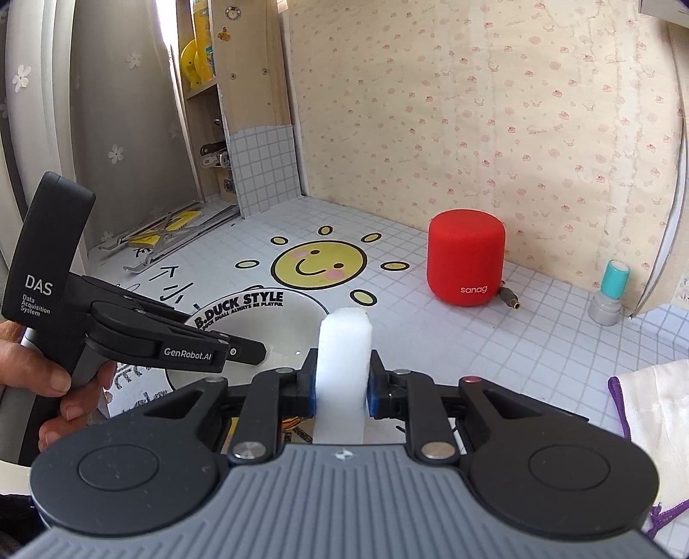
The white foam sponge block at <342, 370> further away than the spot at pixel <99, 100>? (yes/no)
no
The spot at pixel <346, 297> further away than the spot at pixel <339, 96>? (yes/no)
no
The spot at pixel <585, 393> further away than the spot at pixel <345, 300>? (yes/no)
no
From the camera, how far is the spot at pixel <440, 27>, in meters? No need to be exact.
roughly 0.28m
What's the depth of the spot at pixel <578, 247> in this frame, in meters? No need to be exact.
roughly 0.29m
